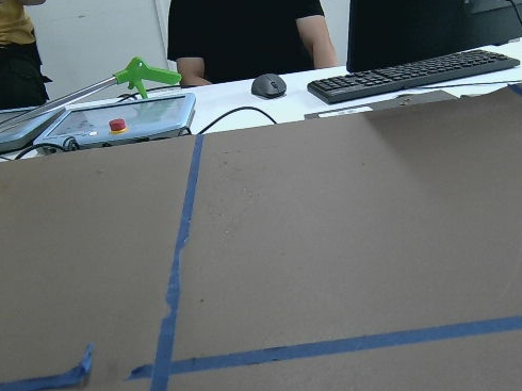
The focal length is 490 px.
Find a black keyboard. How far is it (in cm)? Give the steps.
Location: (457, 65)
Opposite edges: (315, 93), (506, 56)
Size in pixels = √((506 - 315)² + (93 - 56)²) = 195 px
Real size ≈ 43.8 cm
Depth = focal length · real size / size in pixels = 490 · 43.8 / 195 = 110.1 cm
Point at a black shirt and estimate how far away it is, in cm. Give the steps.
Location: (237, 25)
Opposite edges: (168, 26), (323, 13)
Size in pixels = √((323 - 168)² + (26 - 13)²) = 156 px
Real size ≈ 48.6 cm
Depth = focal length · real size / size in pixels = 490 · 48.6 / 156 = 152.7 cm
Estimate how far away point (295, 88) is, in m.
1.150
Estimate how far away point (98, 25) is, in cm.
234.5
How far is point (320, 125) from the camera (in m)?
0.612
